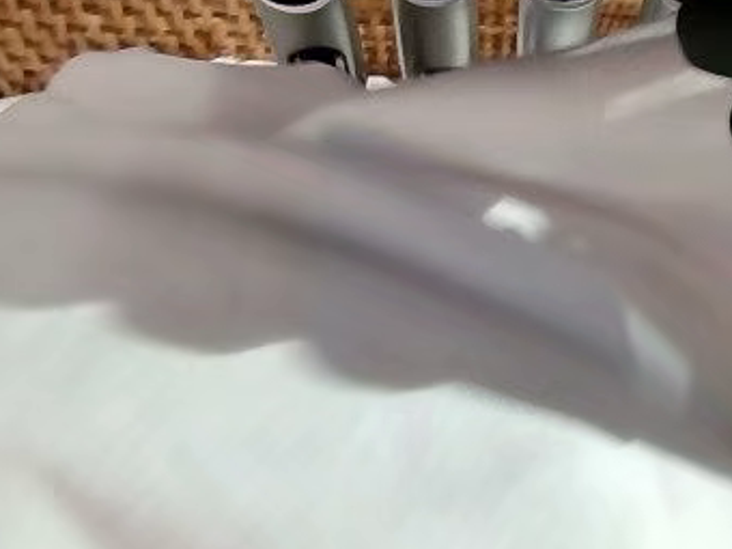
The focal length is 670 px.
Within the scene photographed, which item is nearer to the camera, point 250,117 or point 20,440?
point 20,440

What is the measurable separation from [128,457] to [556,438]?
2.05 inches

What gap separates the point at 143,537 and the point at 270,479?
0.048 feet

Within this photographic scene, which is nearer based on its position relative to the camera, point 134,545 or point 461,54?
point 134,545

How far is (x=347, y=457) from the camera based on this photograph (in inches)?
3.29

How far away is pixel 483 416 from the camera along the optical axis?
84mm

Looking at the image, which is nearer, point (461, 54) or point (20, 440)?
point (20, 440)

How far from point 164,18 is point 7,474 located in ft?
0.547

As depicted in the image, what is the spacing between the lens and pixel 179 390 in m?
0.092

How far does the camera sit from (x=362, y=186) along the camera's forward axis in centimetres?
10.7

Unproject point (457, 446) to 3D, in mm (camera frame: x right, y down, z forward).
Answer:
(12, 21, 82)

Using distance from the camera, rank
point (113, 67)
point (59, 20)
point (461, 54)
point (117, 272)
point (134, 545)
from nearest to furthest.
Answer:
point (134, 545) → point (117, 272) → point (461, 54) → point (113, 67) → point (59, 20)

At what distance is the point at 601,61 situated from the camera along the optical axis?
10.8cm

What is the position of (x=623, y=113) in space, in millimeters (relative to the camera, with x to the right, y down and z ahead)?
(43, -27, 105)

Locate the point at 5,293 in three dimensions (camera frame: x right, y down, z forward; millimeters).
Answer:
(-51, 3, 109)

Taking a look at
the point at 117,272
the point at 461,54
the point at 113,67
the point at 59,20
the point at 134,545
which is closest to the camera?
the point at 134,545

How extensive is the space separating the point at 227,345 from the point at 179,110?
2.74 inches

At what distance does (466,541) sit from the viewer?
0.246 ft

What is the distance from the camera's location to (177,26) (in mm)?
223

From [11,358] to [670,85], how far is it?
0.104 meters

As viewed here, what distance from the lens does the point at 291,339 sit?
96 millimetres

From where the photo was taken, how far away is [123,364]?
0.096m

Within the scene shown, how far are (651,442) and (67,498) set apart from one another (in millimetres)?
70
